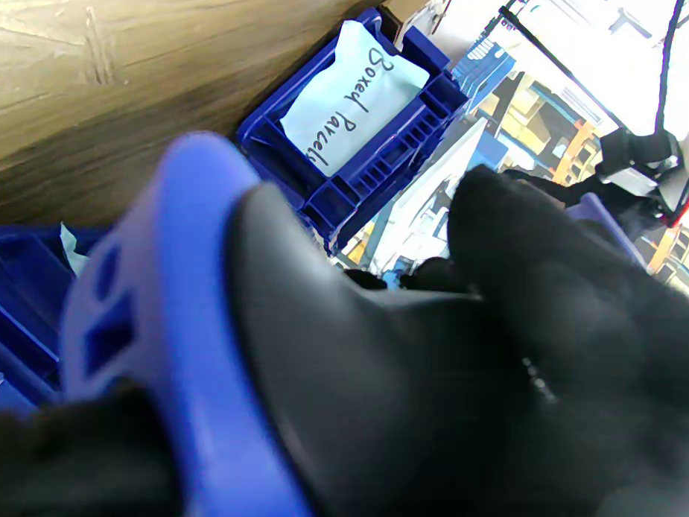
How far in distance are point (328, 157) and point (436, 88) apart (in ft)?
0.411

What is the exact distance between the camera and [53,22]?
0.181m

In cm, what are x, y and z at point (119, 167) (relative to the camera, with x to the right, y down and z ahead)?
(-17.5, -7.1, 30.4)

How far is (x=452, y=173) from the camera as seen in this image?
869mm

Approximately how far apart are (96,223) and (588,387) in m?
0.369

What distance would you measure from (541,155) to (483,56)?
1.020 ft

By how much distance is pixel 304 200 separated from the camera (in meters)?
0.382

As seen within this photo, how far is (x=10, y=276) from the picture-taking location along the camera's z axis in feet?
0.776

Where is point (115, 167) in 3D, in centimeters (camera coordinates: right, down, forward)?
(-17.6, -7.0, 30.1)

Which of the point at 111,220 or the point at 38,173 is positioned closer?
the point at 38,173

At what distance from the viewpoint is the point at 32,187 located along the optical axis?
250mm

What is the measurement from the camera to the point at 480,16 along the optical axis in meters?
0.846

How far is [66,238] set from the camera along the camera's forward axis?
0.273 metres

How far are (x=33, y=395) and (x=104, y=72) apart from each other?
18.4 centimetres

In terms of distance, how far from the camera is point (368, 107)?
0.397 m

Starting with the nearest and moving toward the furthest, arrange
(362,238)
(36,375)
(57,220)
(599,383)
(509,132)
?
(599,383), (36,375), (57,220), (362,238), (509,132)

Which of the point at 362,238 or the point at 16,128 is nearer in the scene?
the point at 16,128

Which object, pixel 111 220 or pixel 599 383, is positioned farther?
pixel 111 220

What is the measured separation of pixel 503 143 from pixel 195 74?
2.861 feet

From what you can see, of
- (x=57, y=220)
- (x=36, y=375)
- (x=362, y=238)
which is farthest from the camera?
(x=362, y=238)

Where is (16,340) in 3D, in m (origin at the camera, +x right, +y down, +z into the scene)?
(-0.171, 0.043, 0.201)

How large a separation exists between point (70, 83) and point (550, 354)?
0.855 ft

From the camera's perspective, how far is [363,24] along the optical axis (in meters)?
0.392
